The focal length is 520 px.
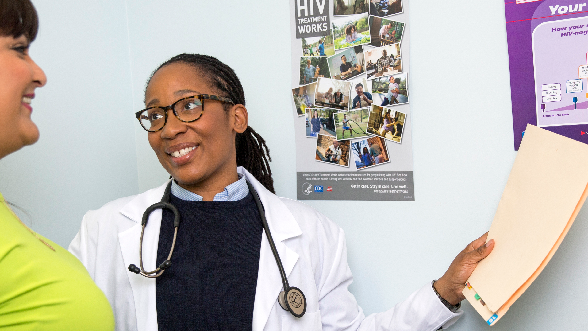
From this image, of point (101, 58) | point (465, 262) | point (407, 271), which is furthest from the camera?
point (101, 58)

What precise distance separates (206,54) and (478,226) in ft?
2.95

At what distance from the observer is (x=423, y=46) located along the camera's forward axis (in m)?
1.32

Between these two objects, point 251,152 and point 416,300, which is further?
point 251,152

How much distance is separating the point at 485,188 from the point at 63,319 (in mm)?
974

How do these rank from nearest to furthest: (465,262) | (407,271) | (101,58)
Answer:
(465,262), (407,271), (101,58)

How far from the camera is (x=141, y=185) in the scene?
1.73m

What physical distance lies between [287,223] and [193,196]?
239mm

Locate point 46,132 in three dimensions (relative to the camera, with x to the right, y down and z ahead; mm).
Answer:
(-670, -89, 1405)

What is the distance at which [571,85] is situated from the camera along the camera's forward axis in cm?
118

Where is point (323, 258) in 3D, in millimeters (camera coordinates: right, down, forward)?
(73, 230, 1292)

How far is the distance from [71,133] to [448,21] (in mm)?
1069

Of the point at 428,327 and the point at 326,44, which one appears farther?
the point at 326,44

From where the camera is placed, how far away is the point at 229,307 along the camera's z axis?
1122 mm

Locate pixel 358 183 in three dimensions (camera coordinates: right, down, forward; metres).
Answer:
(0.17, 0.05, 1.40)

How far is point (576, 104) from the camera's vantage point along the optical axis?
3.86ft

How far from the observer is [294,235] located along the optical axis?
1234mm

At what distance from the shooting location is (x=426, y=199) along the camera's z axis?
4.38 ft

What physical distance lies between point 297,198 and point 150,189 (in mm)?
406

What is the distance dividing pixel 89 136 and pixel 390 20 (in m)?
0.92

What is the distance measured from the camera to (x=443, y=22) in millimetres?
1294

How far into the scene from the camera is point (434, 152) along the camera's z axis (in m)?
1.32

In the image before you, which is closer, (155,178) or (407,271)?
(407,271)
